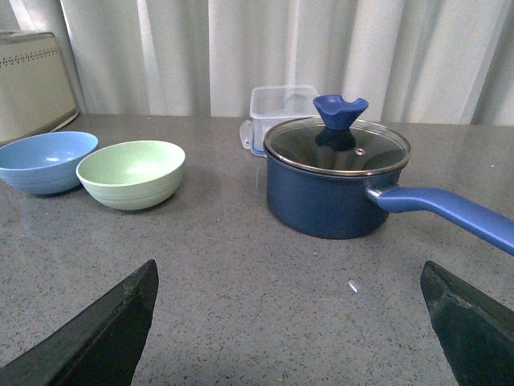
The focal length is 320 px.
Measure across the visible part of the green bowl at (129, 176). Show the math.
Actual size ~ 12.8 cm
Opposite edges: (77, 175), (182, 175)
Size in pixels = 182 - 77 = 105 px
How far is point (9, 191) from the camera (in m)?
0.460
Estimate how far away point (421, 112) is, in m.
0.727
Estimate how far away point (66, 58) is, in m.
0.720
